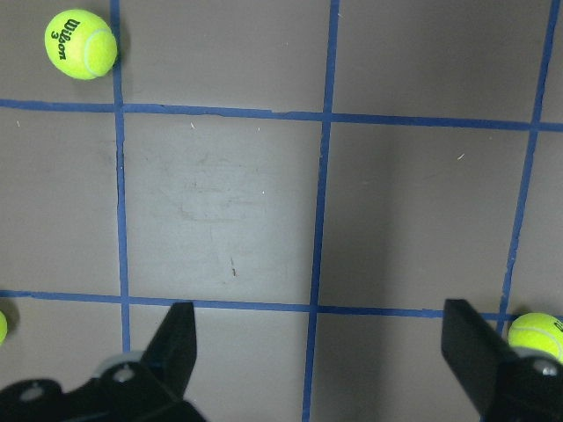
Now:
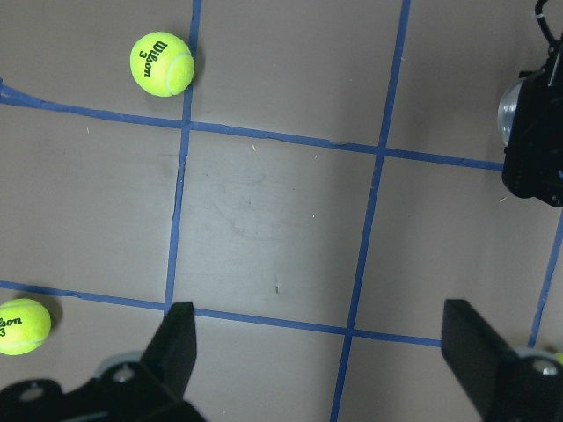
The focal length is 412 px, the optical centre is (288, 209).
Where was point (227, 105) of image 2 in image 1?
[159, 83]
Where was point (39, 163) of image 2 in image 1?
out of view
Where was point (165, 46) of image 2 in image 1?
[78, 23]
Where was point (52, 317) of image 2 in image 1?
[8, 318]
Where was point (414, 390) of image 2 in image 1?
[387, 363]
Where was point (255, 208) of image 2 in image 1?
[202, 190]
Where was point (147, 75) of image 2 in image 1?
[62, 57]
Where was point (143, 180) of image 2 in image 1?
[82, 170]
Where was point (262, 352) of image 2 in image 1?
[227, 336]
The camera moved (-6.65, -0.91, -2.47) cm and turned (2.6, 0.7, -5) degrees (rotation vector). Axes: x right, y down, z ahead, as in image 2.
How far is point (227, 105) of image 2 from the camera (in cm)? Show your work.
Match in image 1: (159, 83)
Lens distortion: small
Without the rotation = (159, 83) rotated by (-2.6, -0.7, 5) degrees = (166, 92)
Parallax in x = 166 − 227 = -61 px
Pixels from centre = 166 − 288 = -122 px
Depth = (focal length × move right − pixels from centre × move ahead) / parallax = (412 × (-6.65) − (-122) × (-2.47)) / (-61) = (-2739.8 − 301.34) / (-61) = -3041.14 / (-61) = 49.9 cm
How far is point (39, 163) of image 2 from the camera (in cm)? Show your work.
Match in image 1: out of view, so can't triangulate
Estimated depth ≈ 50.7 cm
